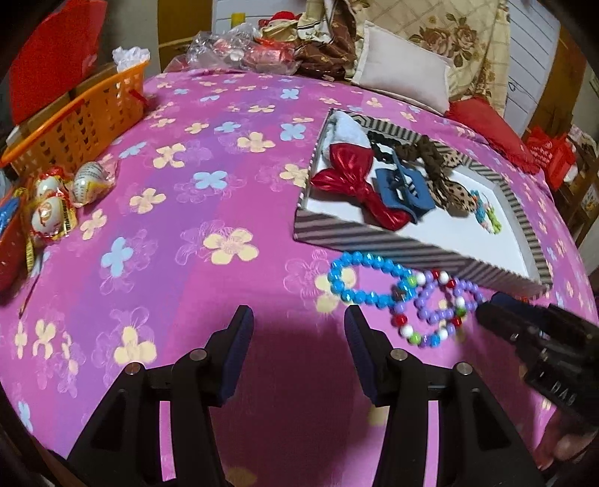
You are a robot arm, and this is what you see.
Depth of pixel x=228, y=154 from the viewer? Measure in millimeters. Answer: Around 246 mm.
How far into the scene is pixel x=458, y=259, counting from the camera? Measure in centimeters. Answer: Around 15.4 cm.
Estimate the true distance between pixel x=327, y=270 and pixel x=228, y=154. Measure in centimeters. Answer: Around 18.1 cm.
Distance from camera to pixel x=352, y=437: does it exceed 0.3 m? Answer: Nope.
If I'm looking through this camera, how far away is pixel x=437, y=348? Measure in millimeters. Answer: Around 144 mm.
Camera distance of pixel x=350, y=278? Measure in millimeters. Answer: Around 172 mm.
